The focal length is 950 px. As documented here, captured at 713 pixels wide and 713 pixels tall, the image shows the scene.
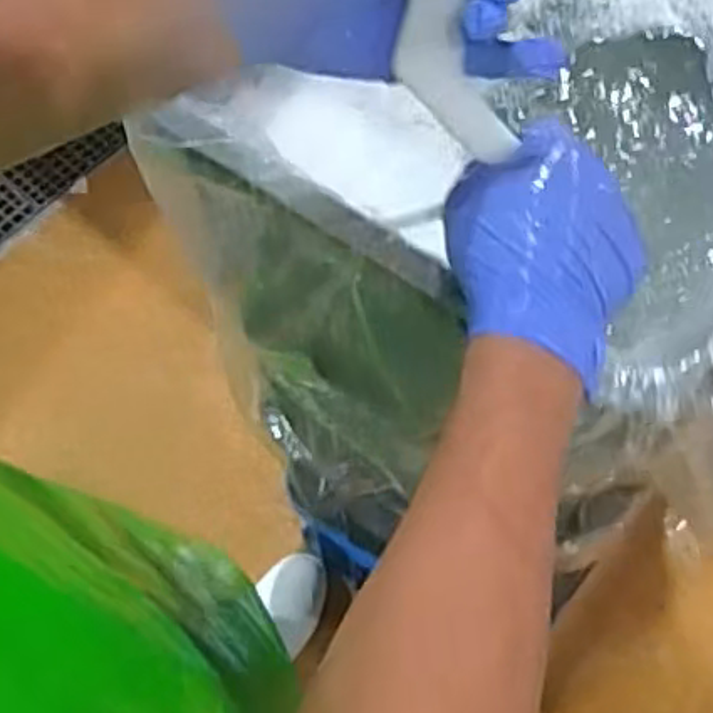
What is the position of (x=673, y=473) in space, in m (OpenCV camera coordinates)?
(0.482, 0.174, 1.468)

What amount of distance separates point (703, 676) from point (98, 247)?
1.17 meters

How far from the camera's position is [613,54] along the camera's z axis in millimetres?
649

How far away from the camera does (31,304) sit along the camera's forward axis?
160.0cm

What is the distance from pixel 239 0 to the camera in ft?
1.26

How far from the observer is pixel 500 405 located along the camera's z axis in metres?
0.37

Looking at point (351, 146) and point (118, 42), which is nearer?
point (118, 42)

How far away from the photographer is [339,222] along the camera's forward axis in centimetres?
47.3

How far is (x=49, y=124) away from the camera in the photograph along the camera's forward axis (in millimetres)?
409

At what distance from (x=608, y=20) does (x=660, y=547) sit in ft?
3.23

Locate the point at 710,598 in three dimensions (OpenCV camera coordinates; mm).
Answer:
(505, 338, 1398)

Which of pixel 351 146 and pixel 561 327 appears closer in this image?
pixel 561 327

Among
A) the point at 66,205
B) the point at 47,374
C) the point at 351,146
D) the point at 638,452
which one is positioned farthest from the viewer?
the point at 66,205

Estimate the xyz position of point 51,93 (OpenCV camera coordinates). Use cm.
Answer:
(-13.0, -11.3, 40.0)

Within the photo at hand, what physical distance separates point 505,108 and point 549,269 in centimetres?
7.9

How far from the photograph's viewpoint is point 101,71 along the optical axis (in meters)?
0.40

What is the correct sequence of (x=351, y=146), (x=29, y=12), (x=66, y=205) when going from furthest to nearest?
(x=66, y=205) > (x=351, y=146) > (x=29, y=12)

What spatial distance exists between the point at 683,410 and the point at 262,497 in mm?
1109

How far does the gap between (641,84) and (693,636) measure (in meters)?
0.98

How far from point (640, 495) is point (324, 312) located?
0.877ft

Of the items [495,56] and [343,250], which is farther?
[343,250]

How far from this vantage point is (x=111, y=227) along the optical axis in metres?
1.73

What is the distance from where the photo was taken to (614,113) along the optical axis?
621mm
